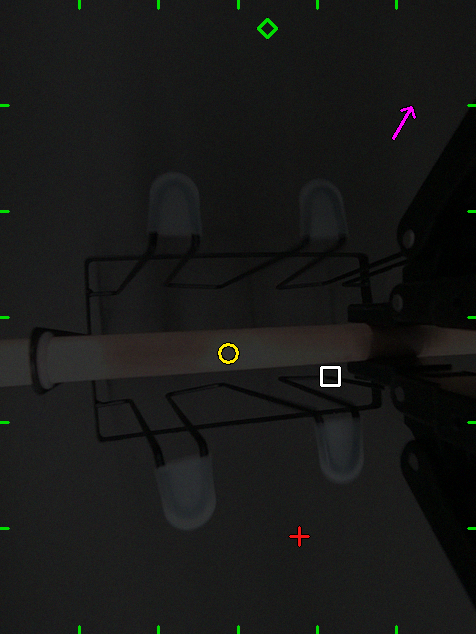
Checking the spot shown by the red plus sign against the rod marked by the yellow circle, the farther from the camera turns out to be the spot shown by the red plus sign.
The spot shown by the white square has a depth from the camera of forty-one centimetres.
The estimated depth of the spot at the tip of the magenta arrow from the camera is forty-five centimetres.
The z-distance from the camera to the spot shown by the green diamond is thirty-nine centimetres.
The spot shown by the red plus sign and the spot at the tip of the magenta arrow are fifty-one centimetres apart.
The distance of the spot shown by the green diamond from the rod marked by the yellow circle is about forty centimetres.
